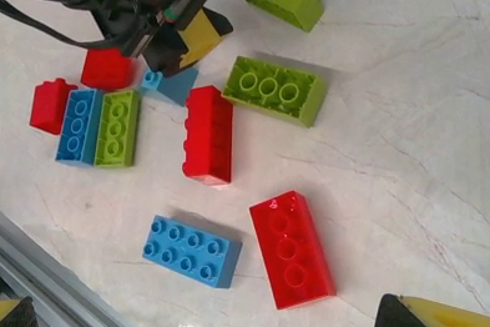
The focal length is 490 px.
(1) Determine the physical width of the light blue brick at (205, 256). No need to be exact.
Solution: about 3 centimeters
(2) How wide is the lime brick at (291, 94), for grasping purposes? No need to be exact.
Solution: about 3 centimeters
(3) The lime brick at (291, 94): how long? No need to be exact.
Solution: about 7 centimeters
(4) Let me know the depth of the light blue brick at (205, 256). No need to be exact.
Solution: about 32 centimeters
